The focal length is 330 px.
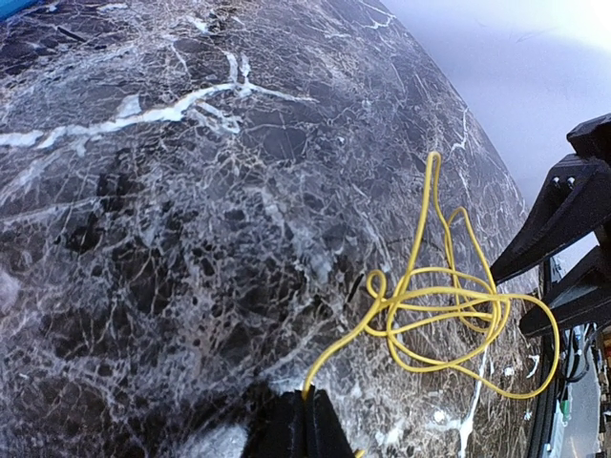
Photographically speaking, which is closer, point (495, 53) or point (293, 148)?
point (293, 148)

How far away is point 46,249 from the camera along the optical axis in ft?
0.237

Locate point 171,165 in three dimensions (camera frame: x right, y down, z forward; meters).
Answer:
(-0.044, -0.022, 0.106)

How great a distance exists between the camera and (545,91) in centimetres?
38.5

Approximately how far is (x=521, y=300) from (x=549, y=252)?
0.614 feet

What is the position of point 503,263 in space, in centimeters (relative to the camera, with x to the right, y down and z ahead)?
(10.2, 1.6, 13.9)

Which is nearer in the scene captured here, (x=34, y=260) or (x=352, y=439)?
(x=34, y=260)

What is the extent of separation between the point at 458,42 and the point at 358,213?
46.9cm

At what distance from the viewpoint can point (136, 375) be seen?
0.075 metres

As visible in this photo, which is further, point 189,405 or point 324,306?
point 324,306

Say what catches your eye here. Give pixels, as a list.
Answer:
- yellow cable (449, 305)

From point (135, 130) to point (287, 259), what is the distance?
7.3 cm

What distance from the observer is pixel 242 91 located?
142 mm

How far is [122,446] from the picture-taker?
0.064 m

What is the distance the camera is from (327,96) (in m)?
0.183

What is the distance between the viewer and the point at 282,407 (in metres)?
0.079

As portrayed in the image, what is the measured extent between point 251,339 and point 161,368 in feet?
0.100

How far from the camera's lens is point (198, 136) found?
0.386 feet
